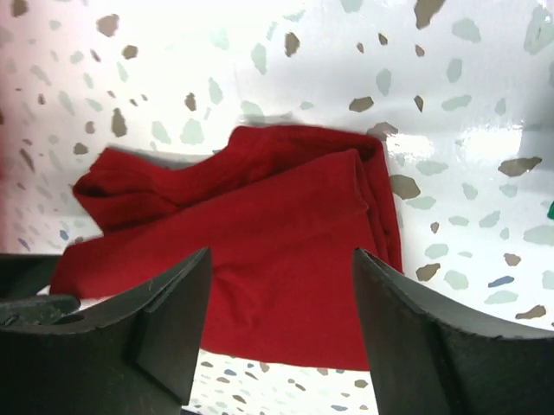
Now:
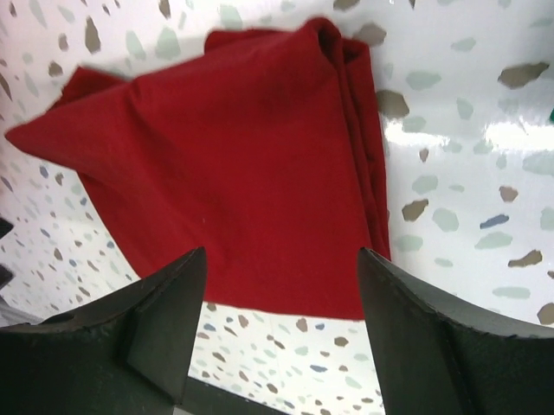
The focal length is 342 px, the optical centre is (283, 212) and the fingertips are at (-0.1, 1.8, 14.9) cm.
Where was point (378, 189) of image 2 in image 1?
[394, 256]
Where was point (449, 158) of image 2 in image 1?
[458, 230]
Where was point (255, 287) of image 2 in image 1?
[281, 344]
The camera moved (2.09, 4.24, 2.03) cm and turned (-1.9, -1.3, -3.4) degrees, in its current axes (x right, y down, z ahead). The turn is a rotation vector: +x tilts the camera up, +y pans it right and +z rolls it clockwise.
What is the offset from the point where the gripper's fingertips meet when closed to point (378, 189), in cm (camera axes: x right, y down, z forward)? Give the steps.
Match in image 1: (394, 256)
Lens distortion: small
With the camera's turn undone = (394, 256) rotated by (1.9, 1.3, 3.4) degrees = (400, 252)
Shift in y = 252 - 189 = 63 px
Pixels from centre = 252 - 212 = 40 px
Depth = (focal length * move down - pixels from centre * move ahead) / shift = (342 * 4.24 - 40 * 2.03) / 63 = (1450.08 - 81.2) / 63 = 1368.88 / 63 = 21.7 cm
Right of the camera = (x - centre x) * depth / focal length = (378 - 283) * 21.7 / 342 = 6.0 cm
Down from the camera = (y - centre y) * depth / focal length = (189 - 212) * 21.7 / 342 = -1.5 cm
Offset = (right, down, depth) - fingertips = (6.0, -1.5, 21.7) - (-0.1, 1.8, 14.9) = (6.1, -3.3, 6.8) cm
Would closing now pinch that exact spot? no
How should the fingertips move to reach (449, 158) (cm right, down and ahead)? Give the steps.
Match in image 1: (458, 230)
Lens distortion: small
With the camera's turn undone = (458, 230) rotated by (1.9, 1.3, 3.4) degrees = (467, 229)
Shift in y = 229 - 158 = 71 px
Pixels from centre = 229 - 212 = 17 px
Depth = (focal length * move down - pixels from centre * move ahead) / shift = (342 * 4.24 - 17 * 2.03) / 71 = (1450.08 - 34.51) / 71 = 1415.57 / 71 = 19.9 cm
Right of the camera = (x - centre x) * depth / focal length = (449 - 283) * 19.9 / 342 = 9.7 cm
Down from the camera = (y - centre y) * depth / focal length = (158 - 212) * 19.9 / 342 = -3.1 cm
Offset = (right, down, depth) - fingertips = (9.7, -3.1, 19.9) - (-0.1, 1.8, 14.9) = (9.8, -4.9, 5.0) cm
Would closing now pinch that exact spot? no
